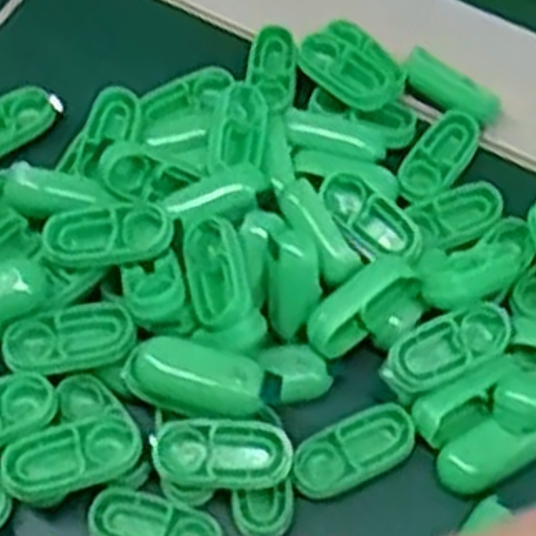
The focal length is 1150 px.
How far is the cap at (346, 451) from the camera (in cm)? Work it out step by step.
Edge pixels: (292, 482), (412, 422)
Physical size ≈ 3.5 cm
Apparent size = √((412 - 292)² + (482 - 422)²) = 134 px
Depth = focal length × physical size / apparent size = 1150 × 3.5 / 134 = 30.0 cm
